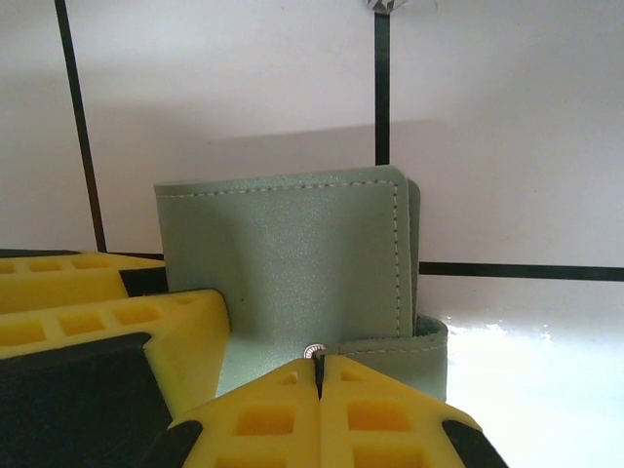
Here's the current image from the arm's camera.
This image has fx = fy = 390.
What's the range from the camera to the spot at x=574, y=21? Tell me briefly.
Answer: 9.2 cm.
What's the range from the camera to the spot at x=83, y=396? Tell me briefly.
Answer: 7.0 cm.
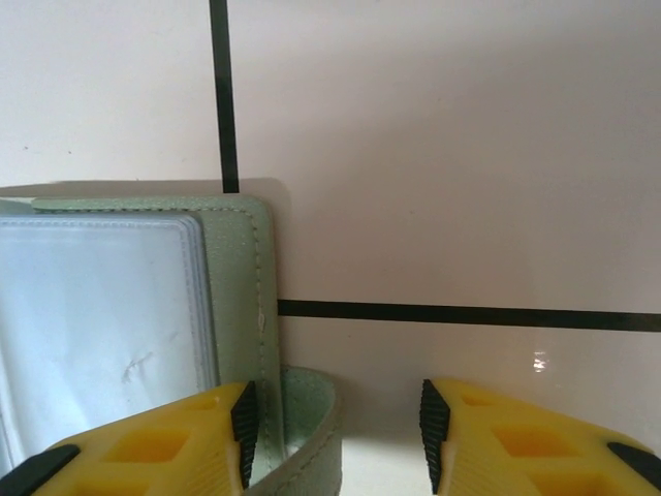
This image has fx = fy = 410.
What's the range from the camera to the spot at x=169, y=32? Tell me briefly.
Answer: 8.7 cm.
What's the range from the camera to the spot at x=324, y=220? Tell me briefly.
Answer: 9.0 cm.
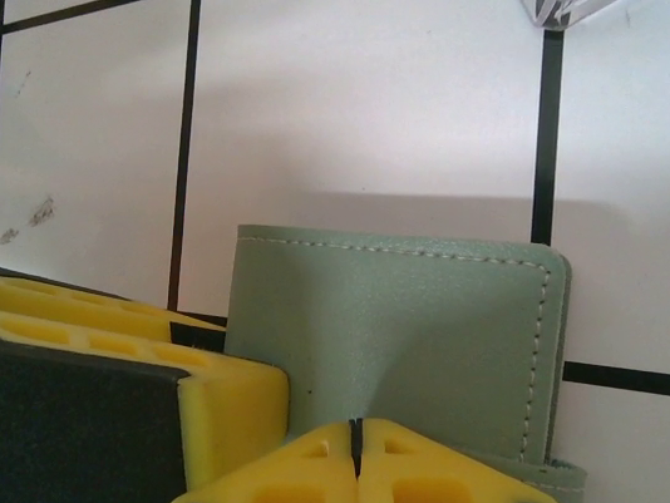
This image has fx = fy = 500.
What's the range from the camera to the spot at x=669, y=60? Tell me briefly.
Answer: 9.3 cm.
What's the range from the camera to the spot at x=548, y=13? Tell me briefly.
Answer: 10.3 cm.
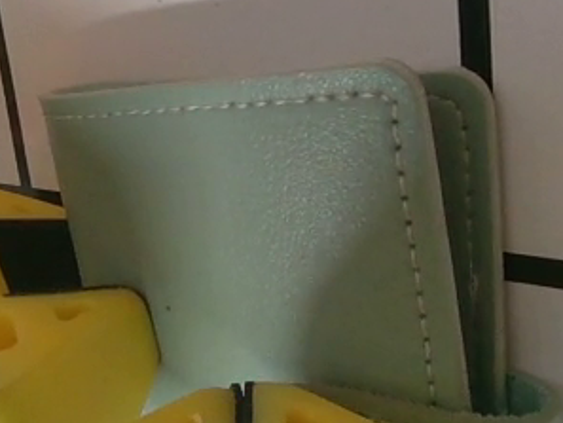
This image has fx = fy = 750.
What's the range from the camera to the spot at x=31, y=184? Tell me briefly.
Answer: 15.8 cm.
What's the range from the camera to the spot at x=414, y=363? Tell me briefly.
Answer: 9.4 cm.
